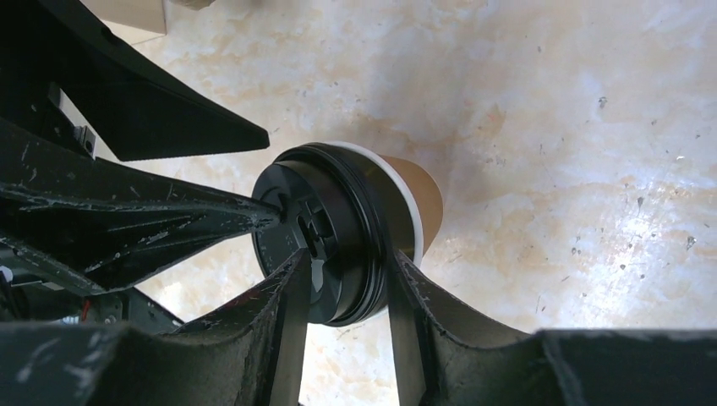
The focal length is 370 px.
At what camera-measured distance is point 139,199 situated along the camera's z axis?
122mm

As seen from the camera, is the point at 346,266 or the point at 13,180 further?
the point at 346,266

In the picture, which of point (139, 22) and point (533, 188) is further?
point (139, 22)

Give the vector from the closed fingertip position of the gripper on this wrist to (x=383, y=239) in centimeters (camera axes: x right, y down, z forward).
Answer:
(1.4, -0.6, 0.2)

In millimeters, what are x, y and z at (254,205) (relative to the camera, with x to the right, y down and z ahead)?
(-45, 0, 159)

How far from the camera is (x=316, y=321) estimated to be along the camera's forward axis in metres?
0.163

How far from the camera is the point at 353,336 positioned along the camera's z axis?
29.2cm

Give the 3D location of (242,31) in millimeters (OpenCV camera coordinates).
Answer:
(-95, -142, 296)

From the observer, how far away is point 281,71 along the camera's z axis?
28.5cm

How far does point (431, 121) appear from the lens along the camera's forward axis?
237 mm

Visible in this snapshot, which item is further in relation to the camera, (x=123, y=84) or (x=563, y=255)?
(x=563, y=255)

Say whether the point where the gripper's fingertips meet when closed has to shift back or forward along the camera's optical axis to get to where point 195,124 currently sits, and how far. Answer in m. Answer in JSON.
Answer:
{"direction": "forward", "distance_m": 0.024}

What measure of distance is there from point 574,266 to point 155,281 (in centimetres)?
40.7

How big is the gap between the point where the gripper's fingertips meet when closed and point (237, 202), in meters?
0.052

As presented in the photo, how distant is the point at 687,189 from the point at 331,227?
0.597 ft

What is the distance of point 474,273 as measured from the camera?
0.240m

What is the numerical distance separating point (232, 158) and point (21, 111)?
198 millimetres

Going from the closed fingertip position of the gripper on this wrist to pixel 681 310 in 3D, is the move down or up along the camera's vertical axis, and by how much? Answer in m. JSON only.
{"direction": "down", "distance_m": 0.035}

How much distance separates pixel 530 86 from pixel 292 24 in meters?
0.175

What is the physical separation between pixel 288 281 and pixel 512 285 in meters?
0.174

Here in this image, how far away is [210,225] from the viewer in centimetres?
15.7

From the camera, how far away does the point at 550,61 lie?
20.2 cm

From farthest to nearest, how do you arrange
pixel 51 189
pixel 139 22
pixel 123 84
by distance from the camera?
pixel 139 22, pixel 123 84, pixel 51 189

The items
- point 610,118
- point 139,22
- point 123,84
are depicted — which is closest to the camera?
point 123,84

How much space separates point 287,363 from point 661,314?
0.211 metres

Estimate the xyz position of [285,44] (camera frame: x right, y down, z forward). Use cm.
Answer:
(-5.6, -12.3, 27.9)

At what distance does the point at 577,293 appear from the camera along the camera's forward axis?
213 millimetres
